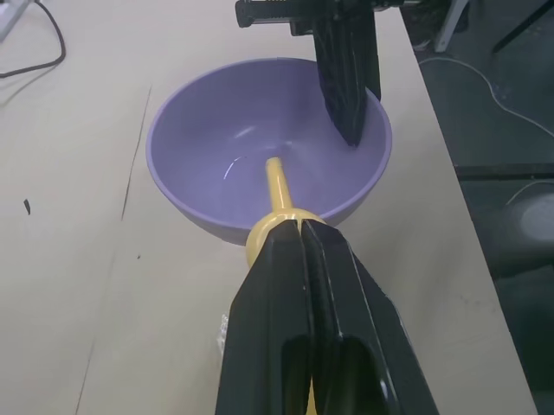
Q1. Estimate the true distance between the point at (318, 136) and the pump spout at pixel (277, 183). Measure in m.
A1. 0.093 m

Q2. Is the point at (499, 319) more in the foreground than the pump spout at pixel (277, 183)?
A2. No

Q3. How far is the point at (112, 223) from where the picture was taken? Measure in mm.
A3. 357 mm

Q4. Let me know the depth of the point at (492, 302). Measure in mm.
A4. 286 mm

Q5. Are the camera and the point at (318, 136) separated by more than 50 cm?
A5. No

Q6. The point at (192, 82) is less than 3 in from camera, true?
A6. No

